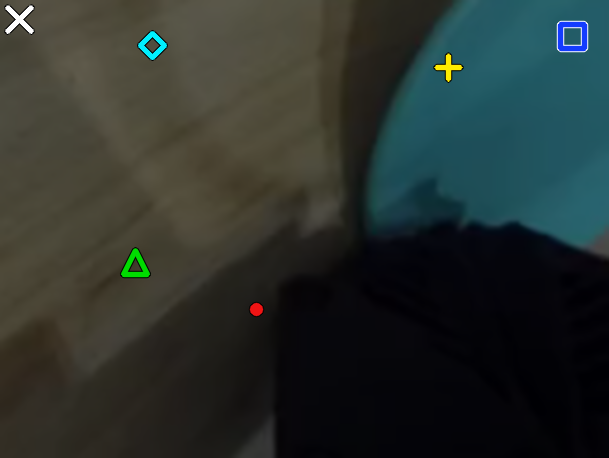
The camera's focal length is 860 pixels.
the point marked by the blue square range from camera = 6.6in.
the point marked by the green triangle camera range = 5.4in.
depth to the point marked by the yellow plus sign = 6.3in.
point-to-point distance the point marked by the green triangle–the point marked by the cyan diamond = 1.4in.
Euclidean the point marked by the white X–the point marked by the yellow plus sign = 3.2in.
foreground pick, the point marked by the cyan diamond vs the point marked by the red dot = The point marked by the cyan diamond.
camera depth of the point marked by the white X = 4.3in.
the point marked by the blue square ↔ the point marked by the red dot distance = 3.2in.
